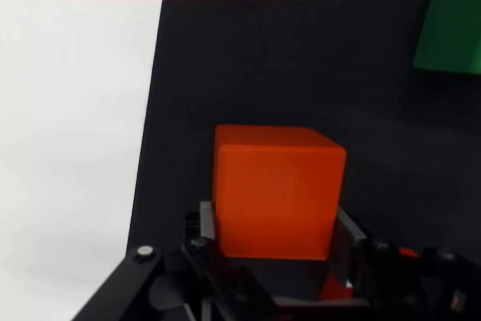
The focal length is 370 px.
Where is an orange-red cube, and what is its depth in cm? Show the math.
Pixel: (280, 195)
Opposite edges: (213, 190), (339, 195)
Apparent span = sqrt((339 - 213)^2 + (195 - 190)^2) = 126 px
Physical span: about 5.3 cm
Depth = focal length * physical span / apparent span = 370 * 5.3 / 126 = 15.6 cm
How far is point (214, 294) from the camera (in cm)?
10.2
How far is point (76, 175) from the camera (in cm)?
25.1
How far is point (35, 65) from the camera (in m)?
0.224
